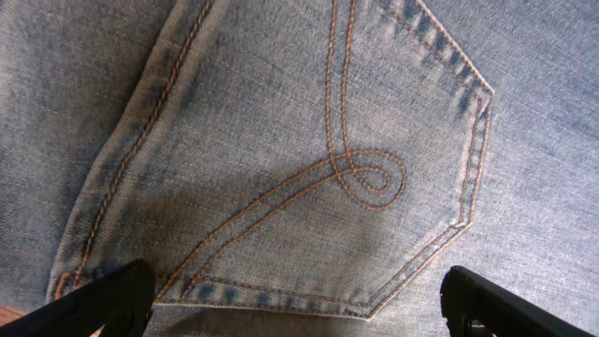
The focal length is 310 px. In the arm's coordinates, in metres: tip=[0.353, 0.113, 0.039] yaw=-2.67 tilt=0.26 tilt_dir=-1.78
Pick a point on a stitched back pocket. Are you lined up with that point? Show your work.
Stitched back pocket: at (309, 178)
Spot straight below the gripper: (288, 242)
Offset right in the picture ~ 0.009 m
Offset up in the picture ~ 0.024 m
Picture right, in the arm's axes = (cos(yaw), sin(yaw)) = (cos(-2.67), sin(-2.67)) = (-0.891, -0.454)
Picture up, in the arm's axes = (-sin(yaw), cos(yaw)) = (0.454, -0.891)
Move = offset right * picture right + offset up * picture up = 0.009 * (-0.891, -0.454) + 0.024 * (0.454, -0.891) = (0.003, -0.025) m
Target = tip + move = (0.353, 0.113) + (0.003, -0.025) = (0.356, 0.088) m
Distance to move = sqrt(0.003**2 + (-0.025)**2) = 0.025 m
Lined up (within 0.02 m)? 0.025 >= 0.02, so no
